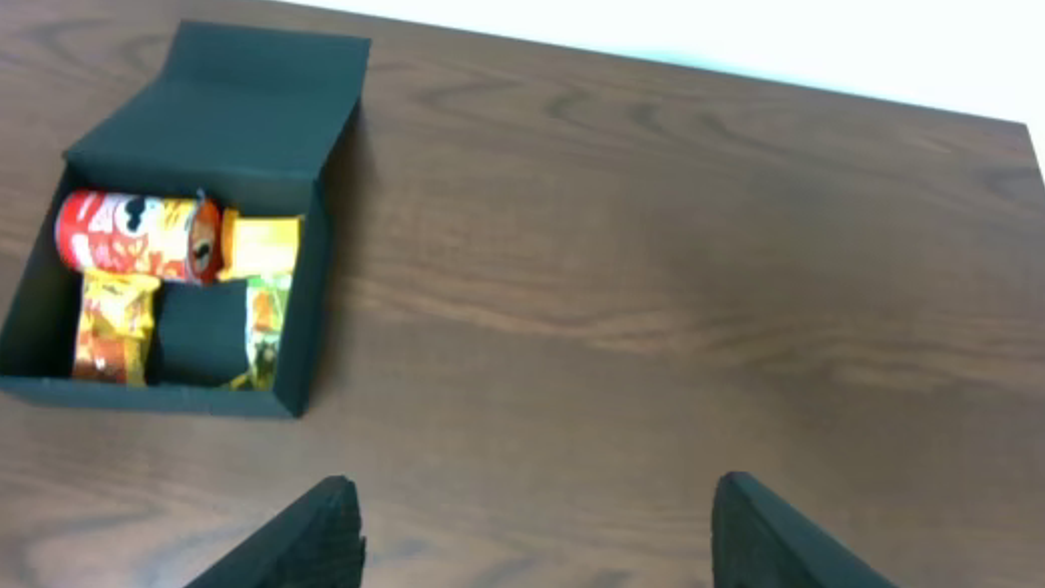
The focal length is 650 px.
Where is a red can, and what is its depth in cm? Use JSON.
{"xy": [125, 233], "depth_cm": 50.0}
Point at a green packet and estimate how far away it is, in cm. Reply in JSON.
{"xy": [267, 287], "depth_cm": 54.7}
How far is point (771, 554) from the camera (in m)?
0.073
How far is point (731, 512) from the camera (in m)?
0.088
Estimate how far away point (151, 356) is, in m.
0.527
